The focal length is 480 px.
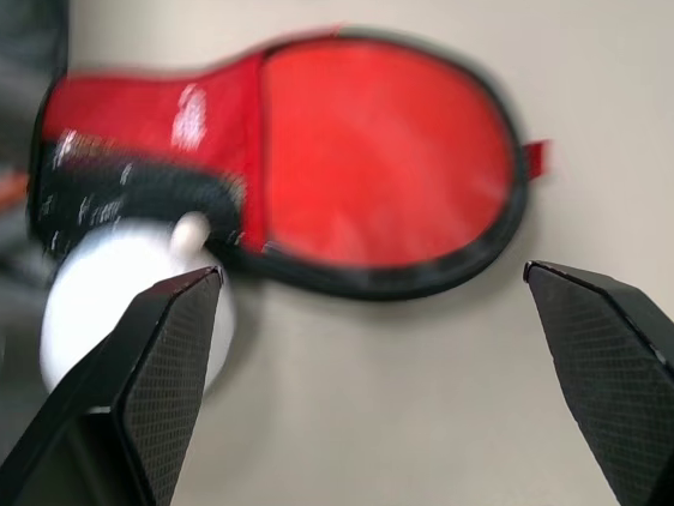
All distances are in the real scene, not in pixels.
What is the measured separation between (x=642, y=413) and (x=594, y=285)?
0.021m

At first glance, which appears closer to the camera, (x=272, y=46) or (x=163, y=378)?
(x=163, y=378)

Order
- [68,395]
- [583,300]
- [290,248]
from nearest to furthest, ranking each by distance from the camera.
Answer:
1. [68,395]
2. [583,300]
3. [290,248]

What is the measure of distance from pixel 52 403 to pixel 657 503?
0.264 ft

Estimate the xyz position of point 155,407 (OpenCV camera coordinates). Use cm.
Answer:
(-2.6, 2.2, 6.8)

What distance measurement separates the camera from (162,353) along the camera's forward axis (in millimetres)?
70

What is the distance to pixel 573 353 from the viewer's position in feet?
0.290

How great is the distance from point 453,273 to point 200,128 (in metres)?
0.151

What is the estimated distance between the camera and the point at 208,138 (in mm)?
247

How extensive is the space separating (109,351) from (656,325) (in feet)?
0.257

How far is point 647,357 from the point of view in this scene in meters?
0.067

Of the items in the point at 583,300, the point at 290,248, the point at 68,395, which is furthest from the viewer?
the point at 290,248

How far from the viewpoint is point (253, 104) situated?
253mm

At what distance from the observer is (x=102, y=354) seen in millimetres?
64

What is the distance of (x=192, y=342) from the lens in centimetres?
8.6

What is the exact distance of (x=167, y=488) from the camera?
0.071 meters

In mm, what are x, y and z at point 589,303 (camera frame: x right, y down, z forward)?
(43, 9, 82)

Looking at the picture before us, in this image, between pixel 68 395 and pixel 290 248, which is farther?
pixel 290 248

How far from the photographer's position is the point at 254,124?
0.250 m

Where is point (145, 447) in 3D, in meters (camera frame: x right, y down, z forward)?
(-0.026, 0.027, 0.064)

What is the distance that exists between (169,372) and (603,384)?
0.228 ft

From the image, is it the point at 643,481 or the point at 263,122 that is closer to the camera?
the point at 643,481
